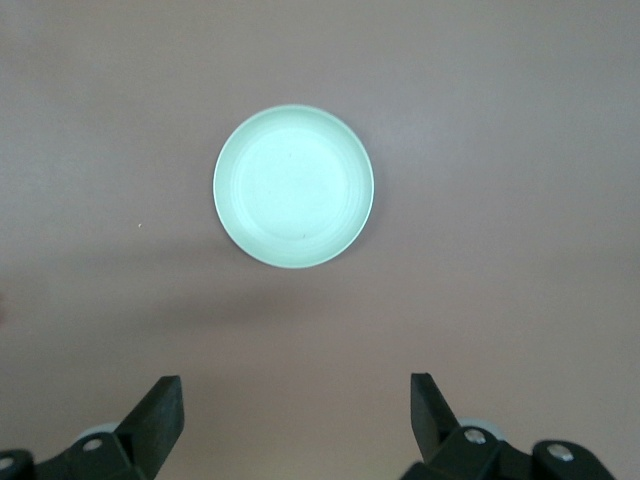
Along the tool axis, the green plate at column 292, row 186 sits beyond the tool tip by 411 mm.
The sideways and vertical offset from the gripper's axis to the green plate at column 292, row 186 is 29 mm to the left and 93 mm up.
